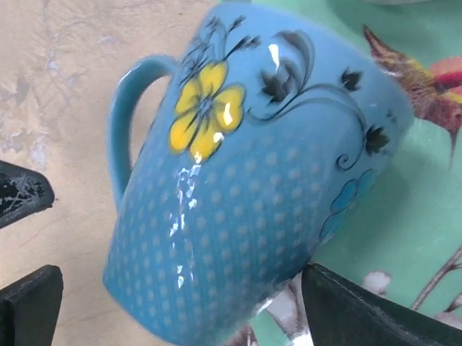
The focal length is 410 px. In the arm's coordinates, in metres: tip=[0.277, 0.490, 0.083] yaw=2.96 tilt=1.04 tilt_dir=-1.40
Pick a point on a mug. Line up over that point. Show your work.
Mug: at (281, 122)
Going straight down, the gripper lands at: (181, 272)
Error right in the picture ≈ 0.045 m
Error up in the picture ≈ 0.043 m
Picture right, in the arm's axes = (cos(yaw), sin(yaw)) = (cos(2.96), sin(2.96)) = (-0.984, 0.181)
Picture up, in the arm's axes = (-sin(yaw), cos(yaw)) = (-0.181, -0.984)
Move = error right × picture right + error up × picture up = 0.045 × (-0.984, 0.181) + 0.043 × (-0.181, -0.984) = (-0.052, -0.034) m
Goal = tip + move = (0.277, 0.490) + (-0.052, -0.034) = (0.225, 0.456) m
Distance to move = √((-0.052)² + (-0.034)²) = 0.062 m
Lined up already (within 0.02 m)? 0.062 ≥ 0.02, so no
